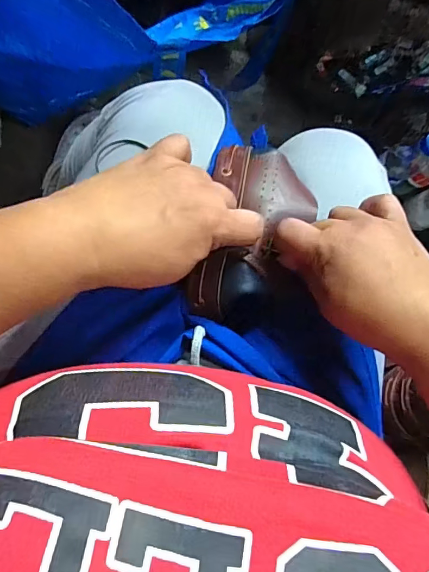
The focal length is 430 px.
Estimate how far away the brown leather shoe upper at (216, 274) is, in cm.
33.9
